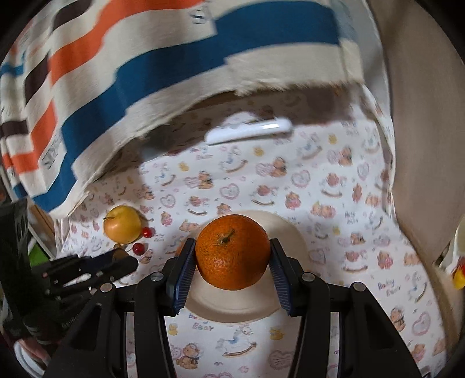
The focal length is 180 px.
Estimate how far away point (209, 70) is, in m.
0.250
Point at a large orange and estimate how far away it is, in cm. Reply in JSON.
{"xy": [233, 246], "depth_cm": 9.7}
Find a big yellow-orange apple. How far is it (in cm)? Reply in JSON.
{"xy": [121, 222], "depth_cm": 31.8}
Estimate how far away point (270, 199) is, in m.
0.329
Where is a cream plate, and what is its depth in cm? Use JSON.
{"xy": [255, 302], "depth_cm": 19.3}
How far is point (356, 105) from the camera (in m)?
0.269
